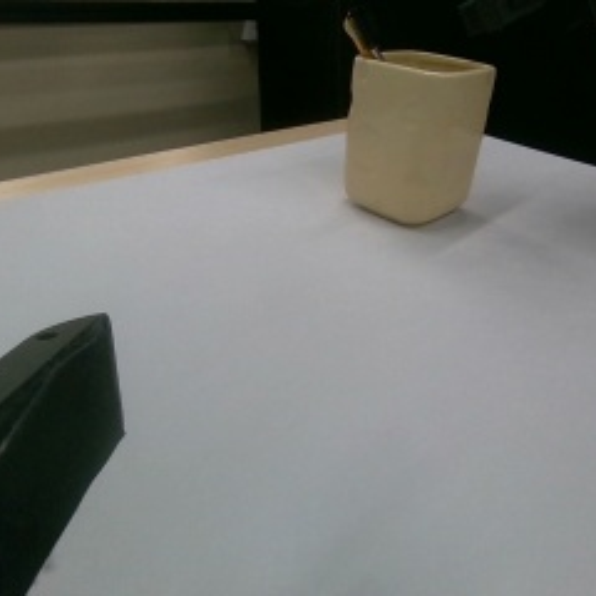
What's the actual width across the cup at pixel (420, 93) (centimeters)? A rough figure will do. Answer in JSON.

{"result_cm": 10}

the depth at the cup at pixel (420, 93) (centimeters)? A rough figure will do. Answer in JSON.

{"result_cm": 35}

